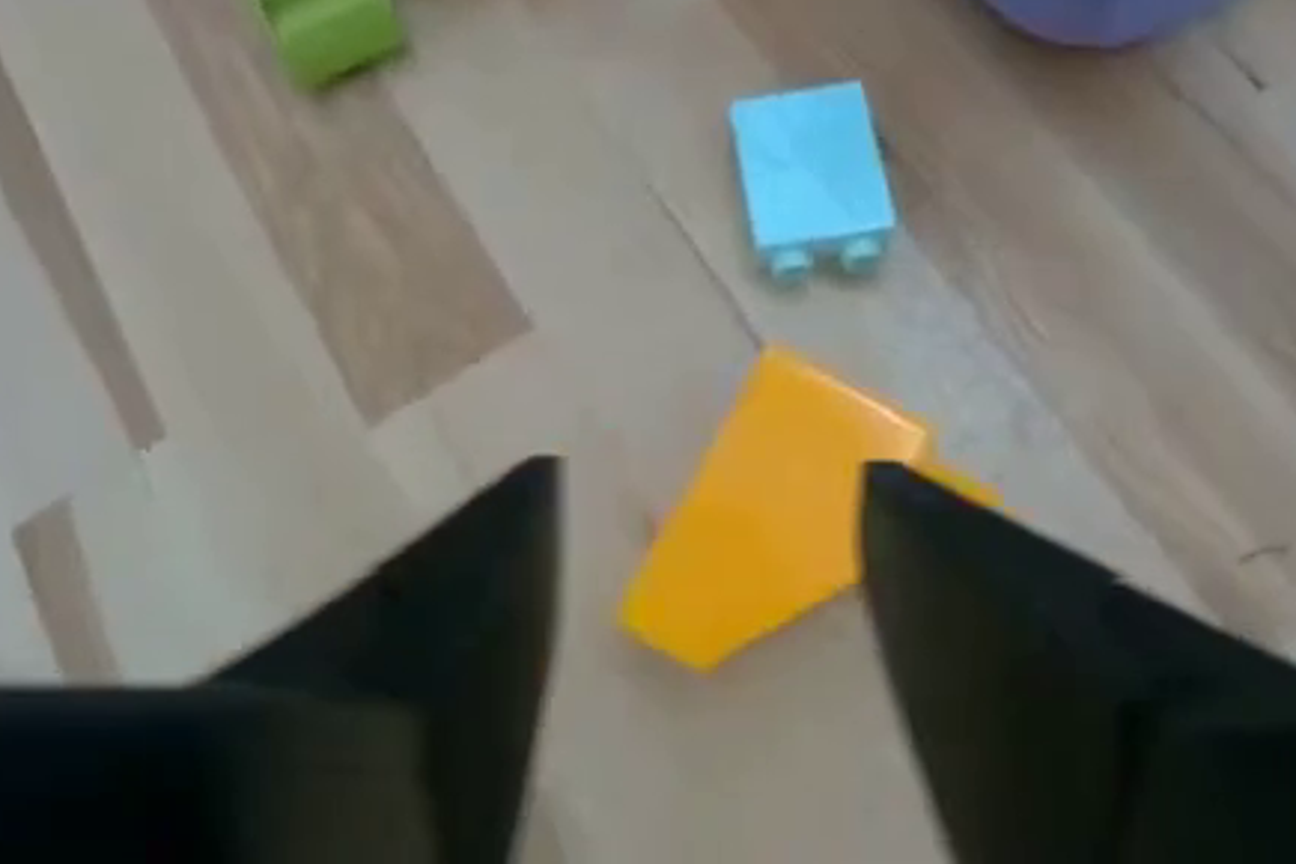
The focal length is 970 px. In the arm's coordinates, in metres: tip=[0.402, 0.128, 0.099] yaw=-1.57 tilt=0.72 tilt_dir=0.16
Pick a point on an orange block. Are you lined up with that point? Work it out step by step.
Orange block: at (779, 534)
Going straight down, the gripper lands at: (739, 573)
Gap right in the picture ≈ 0.007 m
Gap up in the picture ≈ 0.007 m
Picture right, in the arm's axes = (cos(yaw), sin(yaw)) = (cos(-1.57), sin(-1.57)) = (0.001, -1.000)
Picture up, in the arm's axes = (-sin(yaw), cos(yaw)) = (1.000, 0.001)
Move = gap right × picture right + gap up × picture up = 0.007 × (0.001, -1.000) + 0.007 × (1.000, 0.001) = (0.007, -0.007) m
New position = tip + move = (0.402, 0.128) + (0.007, -0.007) = (0.409, 0.121) m
Distance to move = √(0.007² + (-0.007)²) = 0.010 m
Lined up (within 0.02 m)? 0.010 < 0.02, so yes
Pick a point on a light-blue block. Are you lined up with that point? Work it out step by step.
Light-blue block: at (811, 171)
Going straight down, the gripper lands at: (739, 573)
Gap right in the picture ≈ 0.018 m
Gap up in the picture ≈ 0.092 m
Picture right, in the arm's axes = (cos(yaw), sin(yaw)) = (cos(-1.57), sin(-1.57)) = (0.001, -1.000)
Picture up, in the arm's axes = (-sin(yaw), cos(yaw)) = (1.000, 0.001)
Move = gap right × picture right + gap up × picture up = 0.018 × (0.001, -1.000) + 0.092 × (1.000, 0.001) = (0.092, -0.018) m
New position = tip + move = (0.402, 0.128) + (0.092, -0.018) = (0.494, 0.110) m
Distance to move = √(0.092² + (-0.018)²) = 0.094 m
Lined up (within 0.02 m)? 0.094 ≥ 0.02, so no
